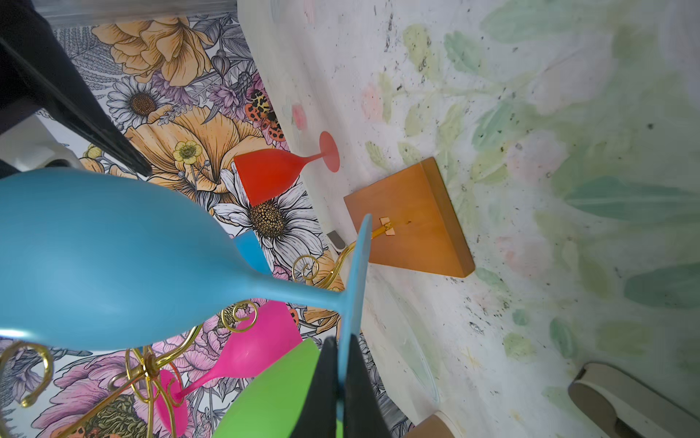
### Depth estimate for pixel (559, 245), please. Give it in cm. Say it as you would aloud.
eighteen centimetres

### Range to pixel (425, 225) (cm)? Say it as you would aloud.
twenty-seven centimetres

### Quick one: pixel (623, 191) nearer the lens than pixel (101, 370)? Return a boolean.
true

### Need the farther of pixel (594, 250) and pixel (127, 57) from the camera.
pixel (127, 57)

### From the camera's point of view, is pixel (403, 240) more than 20 centimetres away? Return a boolean.
true

### Calculate the distance from pixel (623, 191) to pixel (127, 57). Give it in cm. Say it as you would aloud.
ninety centimetres

